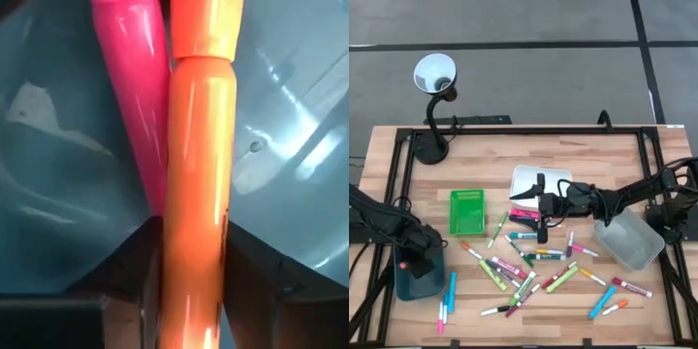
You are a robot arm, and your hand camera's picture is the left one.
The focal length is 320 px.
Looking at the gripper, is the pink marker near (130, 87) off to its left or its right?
Left
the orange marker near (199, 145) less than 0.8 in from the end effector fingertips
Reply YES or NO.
NO
